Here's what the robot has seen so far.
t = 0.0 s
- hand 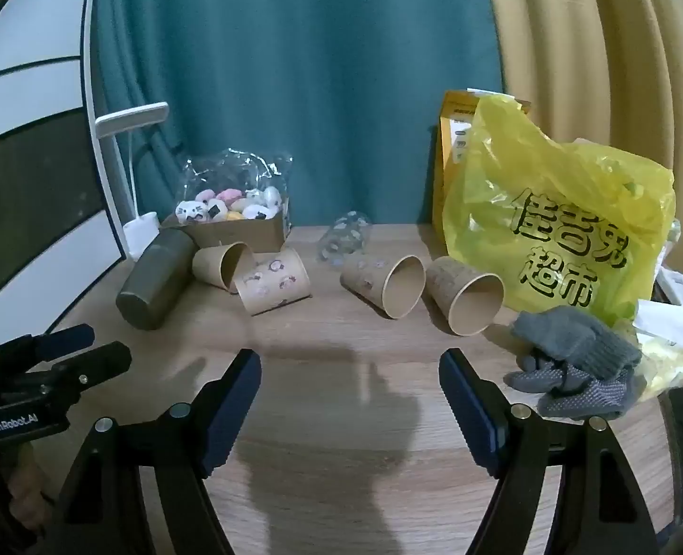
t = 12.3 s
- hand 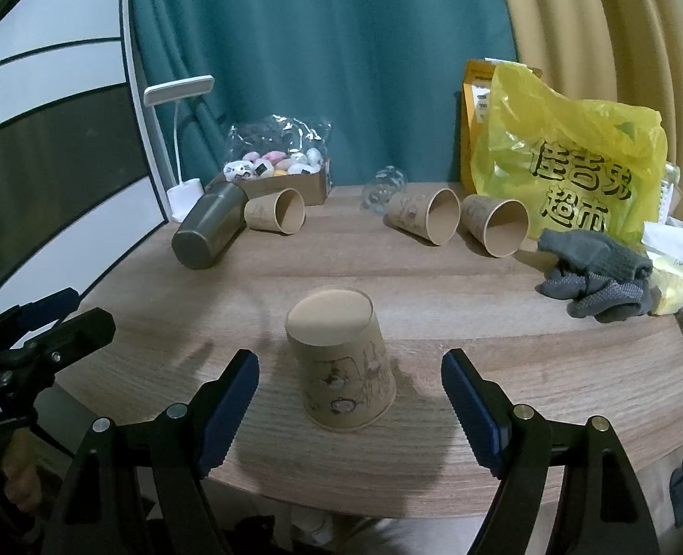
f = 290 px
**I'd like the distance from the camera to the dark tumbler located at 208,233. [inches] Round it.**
around 15 in

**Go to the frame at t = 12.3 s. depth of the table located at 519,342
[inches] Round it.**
around 8 in

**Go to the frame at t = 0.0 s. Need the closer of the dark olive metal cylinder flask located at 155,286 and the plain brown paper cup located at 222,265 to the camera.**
the dark olive metal cylinder flask

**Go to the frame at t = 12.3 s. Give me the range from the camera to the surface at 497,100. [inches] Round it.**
around 12 in

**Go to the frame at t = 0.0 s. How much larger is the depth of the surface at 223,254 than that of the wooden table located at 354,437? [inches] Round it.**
around 6 in

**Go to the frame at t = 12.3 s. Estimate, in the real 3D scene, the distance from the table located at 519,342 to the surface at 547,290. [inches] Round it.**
around 3 in

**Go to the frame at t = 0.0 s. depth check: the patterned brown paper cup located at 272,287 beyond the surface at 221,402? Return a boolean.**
true

